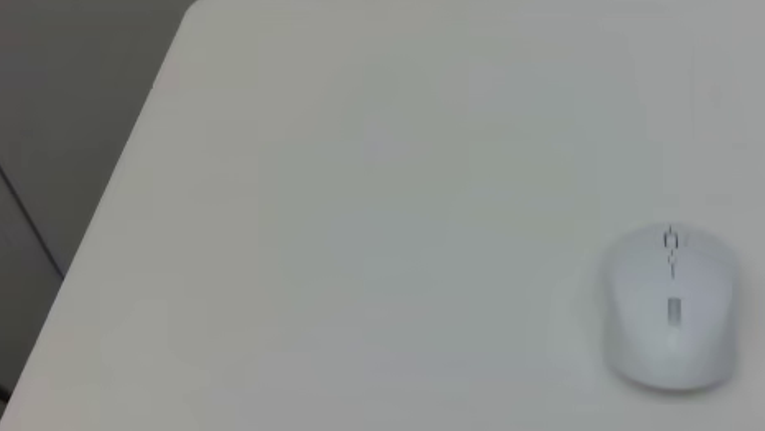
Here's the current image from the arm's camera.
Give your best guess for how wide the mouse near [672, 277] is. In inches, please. 2.3
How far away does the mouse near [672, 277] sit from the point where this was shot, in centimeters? 46.1
